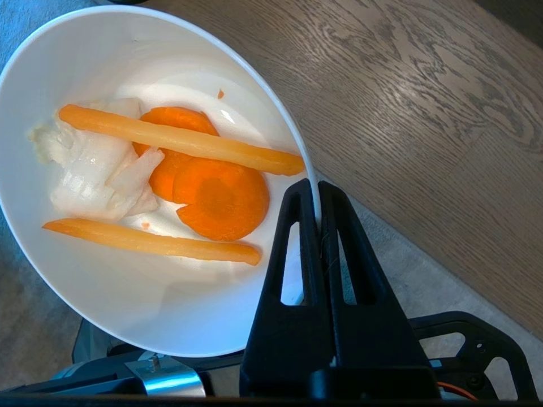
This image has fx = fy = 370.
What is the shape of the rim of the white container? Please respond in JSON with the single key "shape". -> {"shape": "round"}
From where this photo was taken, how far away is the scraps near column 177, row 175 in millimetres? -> About 149 millimetres.
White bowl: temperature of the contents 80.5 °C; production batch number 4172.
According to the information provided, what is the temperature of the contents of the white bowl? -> 80.5 °C
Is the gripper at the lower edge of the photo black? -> Yes, it is black.
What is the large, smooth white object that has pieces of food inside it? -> It is a bowl.
